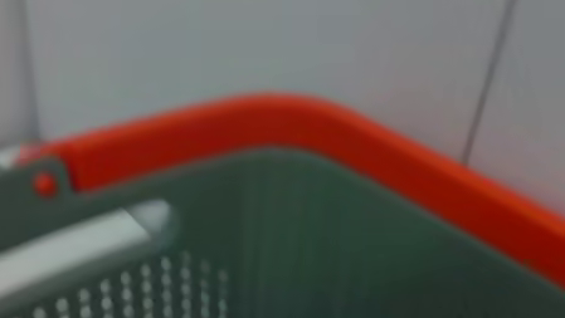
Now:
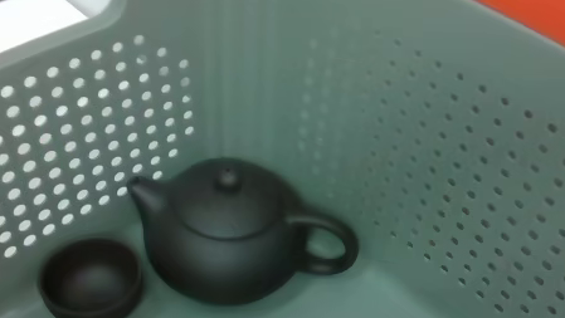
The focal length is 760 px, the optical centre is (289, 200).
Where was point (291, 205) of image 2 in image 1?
out of view
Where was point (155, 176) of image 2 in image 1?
out of view
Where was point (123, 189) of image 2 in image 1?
out of view
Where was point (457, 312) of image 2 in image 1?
out of view
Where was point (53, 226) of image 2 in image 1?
out of view
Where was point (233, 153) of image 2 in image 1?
out of view
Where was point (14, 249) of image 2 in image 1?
out of view
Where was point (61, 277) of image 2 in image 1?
out of view
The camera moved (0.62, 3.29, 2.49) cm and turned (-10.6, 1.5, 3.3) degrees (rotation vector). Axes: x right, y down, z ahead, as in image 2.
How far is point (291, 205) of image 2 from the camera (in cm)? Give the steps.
Same point in image 1: out of view, so can't triangulate
Depth ≈ 37.8 cm
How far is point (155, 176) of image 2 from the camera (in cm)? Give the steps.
Same point in image 1: out of view, so can't triangulate
Depth ≈ 39.3 cm
